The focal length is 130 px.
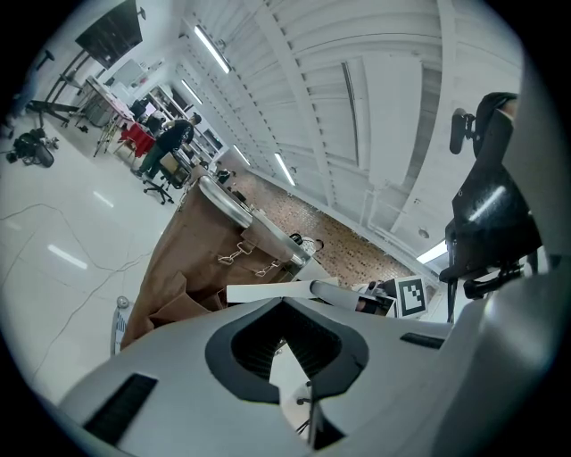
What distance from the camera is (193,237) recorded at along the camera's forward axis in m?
0.229

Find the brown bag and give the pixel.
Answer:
(193, 254)

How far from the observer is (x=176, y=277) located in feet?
0.723

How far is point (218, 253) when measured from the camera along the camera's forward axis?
0.254m
